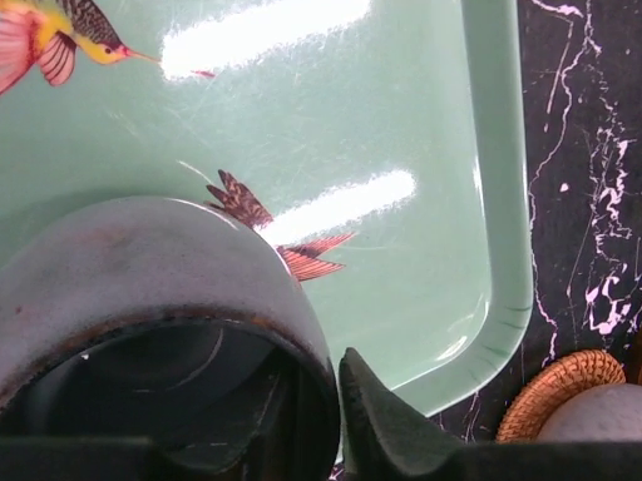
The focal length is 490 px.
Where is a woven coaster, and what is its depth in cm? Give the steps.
Position in the image: (579, 371)
Edges: (498, 430), (612, 357)
Apparent span = √((612 - 498)² + (430 - 357)²) = 135 px
True span ≈ 8.4 cm
Depth = focal length × true span / apparent span = 490 × 8.4 / 135 = 30.5 cm
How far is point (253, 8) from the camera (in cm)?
15.6
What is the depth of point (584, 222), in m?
0.251
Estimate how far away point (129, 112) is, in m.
0.155
